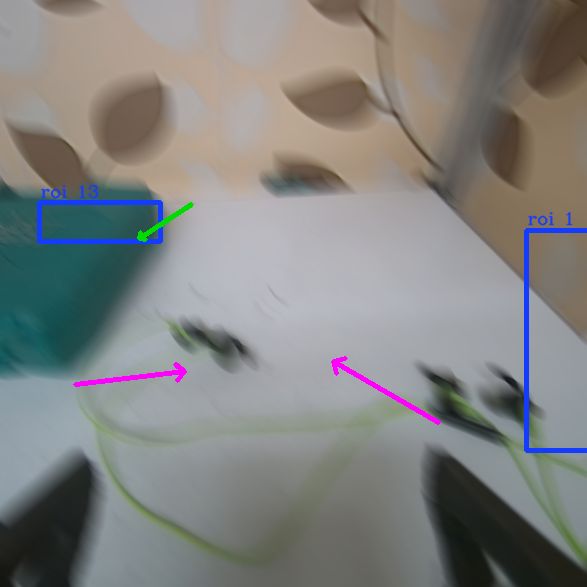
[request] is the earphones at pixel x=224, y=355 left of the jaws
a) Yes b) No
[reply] a
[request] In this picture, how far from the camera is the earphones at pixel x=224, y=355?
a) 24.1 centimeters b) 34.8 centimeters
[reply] a
